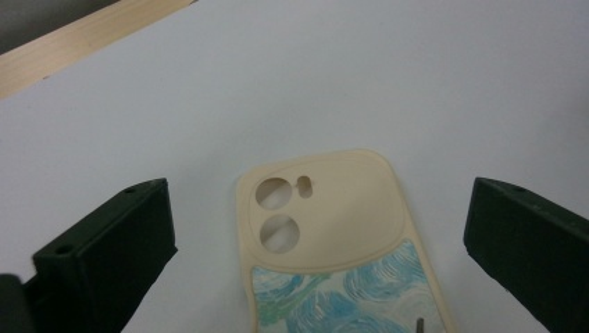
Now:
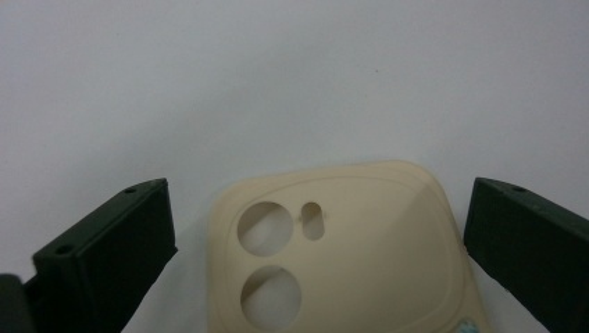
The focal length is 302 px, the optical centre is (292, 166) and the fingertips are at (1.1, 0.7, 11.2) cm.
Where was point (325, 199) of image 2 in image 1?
[312, 173]
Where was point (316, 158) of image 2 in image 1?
[306, 152]
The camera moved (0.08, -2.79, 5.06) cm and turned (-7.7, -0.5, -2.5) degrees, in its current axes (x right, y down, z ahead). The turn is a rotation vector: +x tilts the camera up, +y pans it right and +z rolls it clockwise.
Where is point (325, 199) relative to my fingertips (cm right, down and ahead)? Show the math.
In image 1: (312, 173)
Lens distortion: small
Without the rotation = (312, 173) rotated by (7.7, 0.5, 2.5) degrees = (315, 133)
Disparity in y = 133 - 199 = -66 px
Pixels from centre = 133 - 166 = -33 px
Depth = (focal length * move down - pixels from centre * move ahead) / disparity = (302 * (-2.79) - (-33) * 5.06) / (-66) = (-842.58 - (-166.98)) / (-66) = -675.6 / (-66) = 10.2 cm
Right of the camera = (x - centre x) * depth / focal length = (325 - 292) * 10.2 / 302 = 1.1 cm
Down from the camera = (y - centre y) * depth / focal length = (199 - 166) * 10.2 / 302 = 1.1 cm
From the fingertips = (right, down, depth) - fingertips = (1.1, 1.1, 10.2) - (1.1, 0.7, 11.2) = (0.0, 0.4, -1.0) cm
Between the fingers? yes
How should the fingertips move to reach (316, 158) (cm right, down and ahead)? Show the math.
In image 1: (306, 152)
Lens distortion: small
Without the rotation = (306, 152) rotated by (7.7, 0.5, 2.5) degrees = (310, 112)
Disparity in y = 112 - 158 = -46 px
Pixels from centre = 112 - 166 = -54 px
Depth = (focal length * move down - pixels from centre * move ahead) / disparity = (302 * (-2.79) - (-54) * 5.06) / (-46) = (-842.58 - (-273.24)) / (-46) = -569.34 / (-46) = 12.4 cm
Right of the camera = (x - centre x) * depth / focal length = (316 - 292) * 12.4 / 302 = 1.0 cm
Down from the camera = (y - centre y) * depth / focal length = (158 - 166) * 12.4 / 302 = -0.3 cm
From the fingertips = (right, down, depth) - fingertips = (1.0, -0.3, 12.4) - (1.1, 0.7, 11.2) = (-0.1, -1.0, 1.2) cm
Between the fingers? maybe
